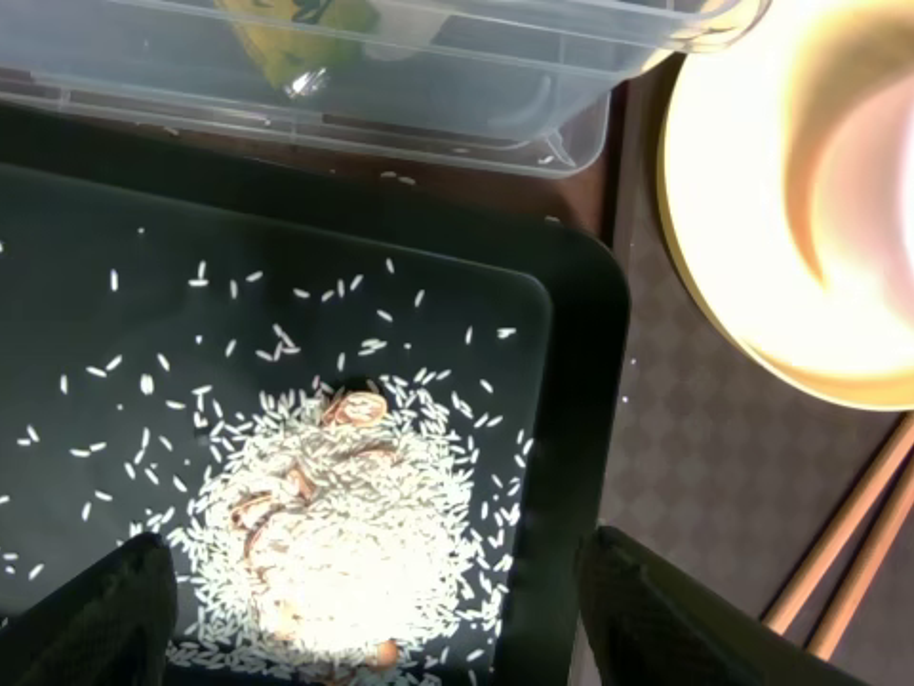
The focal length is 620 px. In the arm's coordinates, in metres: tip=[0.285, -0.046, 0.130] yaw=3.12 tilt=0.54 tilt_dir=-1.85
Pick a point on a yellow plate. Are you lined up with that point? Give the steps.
Yellow plate: at (760, 98)
Going straight down, the gripper lands at: (312, 458)
Gap right in the image ≈ 0.182 m
Gap up in the image ≈ 0.147 m
Image right, in the arm's axes = (cos(yaw), sin(yaw)) = (cos(3.12), sin(3.12)) = (-1.000, 0.022)
Image up, in the arm's axes = (-sin(yaw), cos(yaw)) = (-0.022, -1.000)
Move = gap right × image right + gap up × image up = 0.182 × (-1.000, 0.022) + 0.147 × (-0.022, -1.000) = (-0.185, -0.143) m
New position = tip + move = (0.285, -0.046) + (-0.185, -0.143) = (0.100, -0.189) m
Distance to move = √((-0.185)² + (-0.143)²) = 0.234 m
Lined up (within 0.02 m)? 0.234 ≥ 0.02, so no
